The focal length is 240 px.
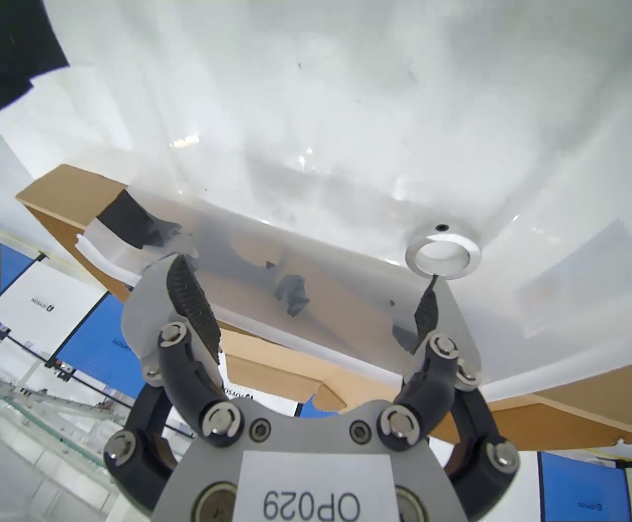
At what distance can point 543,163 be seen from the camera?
11.6 centimetres

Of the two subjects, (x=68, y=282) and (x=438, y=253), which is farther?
(x=68, y=282)

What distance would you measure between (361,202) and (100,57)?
0.217 metres

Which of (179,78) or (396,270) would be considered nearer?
(179,78)

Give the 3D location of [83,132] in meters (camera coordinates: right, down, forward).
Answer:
(-0.216, -0.129, 0.213)

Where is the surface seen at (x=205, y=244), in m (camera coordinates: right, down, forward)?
(-0.090, -0.017, 0.210)

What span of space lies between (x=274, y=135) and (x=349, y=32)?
0.071 m

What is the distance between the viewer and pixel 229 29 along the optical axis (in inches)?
4.72

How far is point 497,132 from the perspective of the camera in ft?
0.377

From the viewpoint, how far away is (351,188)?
168mm

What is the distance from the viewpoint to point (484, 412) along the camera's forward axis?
7.4 centimetres

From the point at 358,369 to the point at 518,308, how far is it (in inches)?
6.17

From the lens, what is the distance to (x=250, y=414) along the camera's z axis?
0.063m

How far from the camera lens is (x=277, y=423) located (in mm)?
62

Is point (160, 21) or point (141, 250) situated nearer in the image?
point (160, 21)

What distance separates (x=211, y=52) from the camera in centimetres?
13.1

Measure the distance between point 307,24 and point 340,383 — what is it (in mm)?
424

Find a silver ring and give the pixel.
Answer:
(443, 249)
